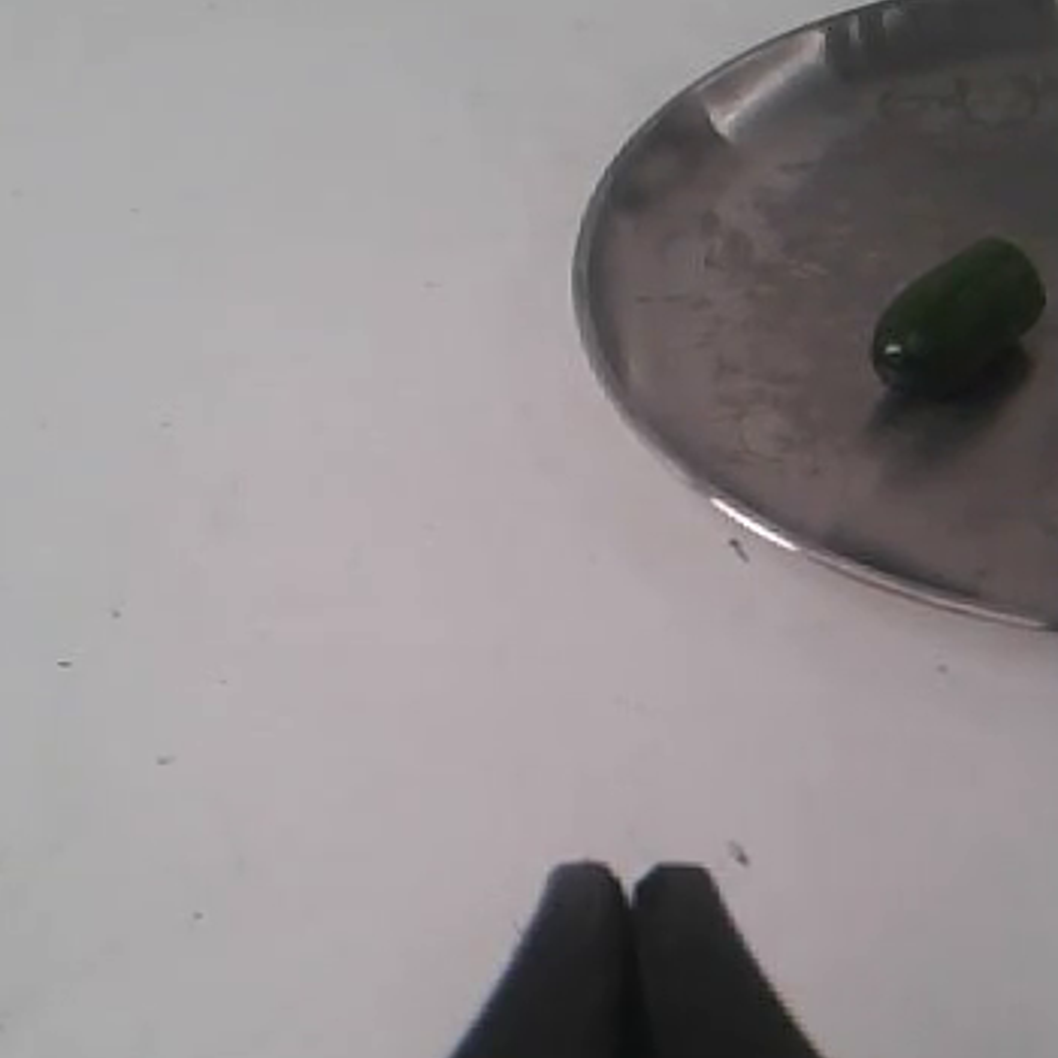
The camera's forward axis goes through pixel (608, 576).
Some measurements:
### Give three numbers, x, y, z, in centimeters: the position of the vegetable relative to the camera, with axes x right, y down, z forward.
(7.7, -5.8, 32.2)

